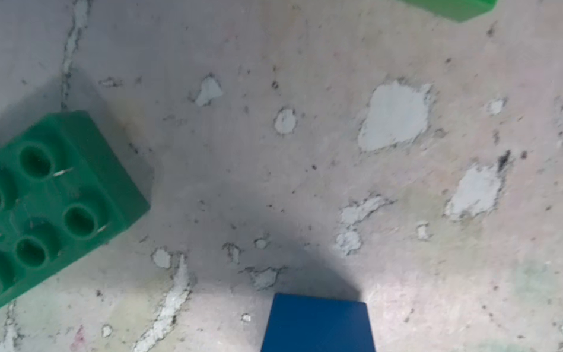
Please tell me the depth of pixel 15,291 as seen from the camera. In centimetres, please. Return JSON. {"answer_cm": 11.1}
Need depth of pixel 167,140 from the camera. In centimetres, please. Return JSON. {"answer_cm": 12.3}
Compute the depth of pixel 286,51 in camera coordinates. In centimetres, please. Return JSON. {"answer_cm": 11.8}
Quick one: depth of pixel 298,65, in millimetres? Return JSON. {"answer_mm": 118}
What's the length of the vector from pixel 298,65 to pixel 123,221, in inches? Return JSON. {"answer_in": 2.4}
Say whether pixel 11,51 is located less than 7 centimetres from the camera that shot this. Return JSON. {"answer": false}
